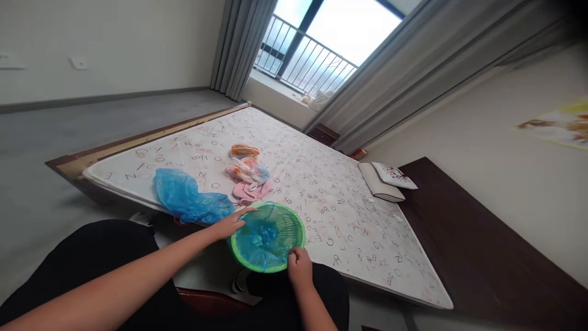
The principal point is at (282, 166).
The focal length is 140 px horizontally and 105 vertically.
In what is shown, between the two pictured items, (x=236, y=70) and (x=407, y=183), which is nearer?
(x=407, y=183)

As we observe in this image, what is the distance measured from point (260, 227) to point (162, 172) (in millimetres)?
517

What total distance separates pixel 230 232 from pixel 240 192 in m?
0.323

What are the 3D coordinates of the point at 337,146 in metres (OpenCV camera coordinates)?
(1.024, -0.496, 2.666)

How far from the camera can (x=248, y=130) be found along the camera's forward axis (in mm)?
1241

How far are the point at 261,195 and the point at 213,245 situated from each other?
1.484 feet

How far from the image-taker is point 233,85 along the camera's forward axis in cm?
208.0

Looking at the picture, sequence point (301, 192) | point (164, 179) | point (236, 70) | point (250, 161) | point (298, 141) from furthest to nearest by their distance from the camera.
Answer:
1. point (236, 70)
2. point (298, 141)
3. point (301, 192)
4. point (250, 161)
5. point (164, 179)

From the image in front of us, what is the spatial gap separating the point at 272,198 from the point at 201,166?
18.12 inches

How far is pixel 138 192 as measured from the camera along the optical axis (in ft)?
1.904

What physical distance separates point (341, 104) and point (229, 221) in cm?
233.4

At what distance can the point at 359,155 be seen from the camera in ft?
8.835

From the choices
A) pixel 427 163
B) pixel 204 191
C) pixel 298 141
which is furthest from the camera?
pixel 427 163

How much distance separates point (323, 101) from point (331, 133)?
65.2 centimetres

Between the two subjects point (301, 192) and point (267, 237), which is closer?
point (267, 237)

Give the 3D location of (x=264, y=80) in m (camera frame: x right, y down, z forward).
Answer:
(-0.288, -1.884, 2.353)

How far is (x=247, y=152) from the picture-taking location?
865mm

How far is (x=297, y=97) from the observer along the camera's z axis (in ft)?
7.831

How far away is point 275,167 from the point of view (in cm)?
104.1

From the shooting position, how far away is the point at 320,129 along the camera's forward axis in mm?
2224

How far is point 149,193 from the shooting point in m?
0.587

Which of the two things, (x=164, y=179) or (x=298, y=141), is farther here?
(x=298, y=141)

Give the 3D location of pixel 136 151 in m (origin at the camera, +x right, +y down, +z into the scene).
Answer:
(-0.711, -0.095, 0.693)
